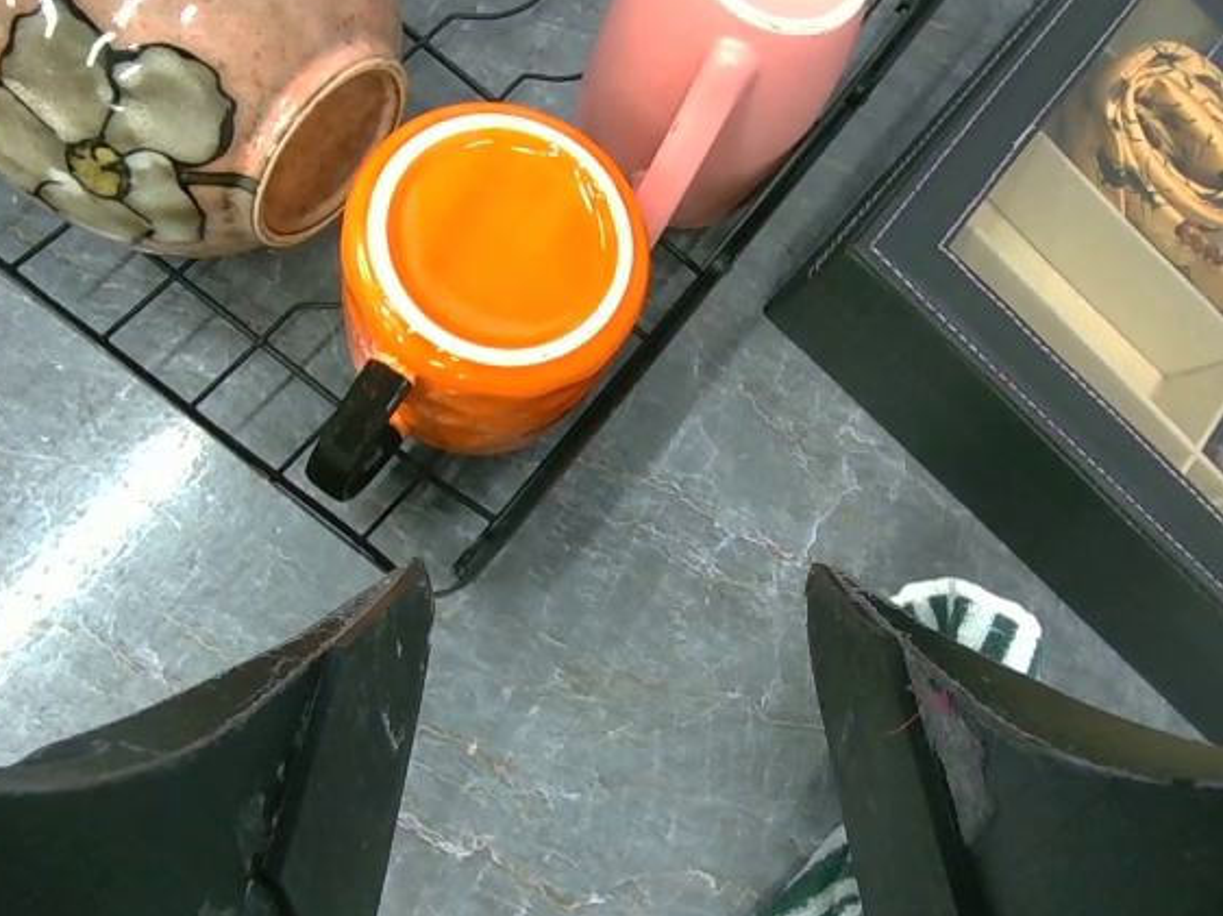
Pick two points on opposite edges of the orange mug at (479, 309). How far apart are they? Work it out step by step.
True size ≈ 7.5 cm
Edges: (344, 290), (630, 331)
Size in the image = √((630 - 344)² + (331 - 290)²) = 289 px
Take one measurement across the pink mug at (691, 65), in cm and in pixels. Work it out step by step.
True size ≈ 7.6 cm
Edges: (602, 31), (817, 114)
Size in the image = √((817 - 602)² + (114 - 31)²) = 230 px
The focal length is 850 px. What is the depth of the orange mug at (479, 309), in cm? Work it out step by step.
Distance from the camera = focal length × true size / size in the image = 850 × 7.5 / 289 = 22.1 cm
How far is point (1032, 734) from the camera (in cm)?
7.9
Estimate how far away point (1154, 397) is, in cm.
34.9
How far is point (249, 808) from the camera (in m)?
0.078
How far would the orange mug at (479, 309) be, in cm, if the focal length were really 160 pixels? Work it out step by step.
Distance from the camera = focal length × true size / size in the image = 160 × 7.5 / 289 = 4.2 cm
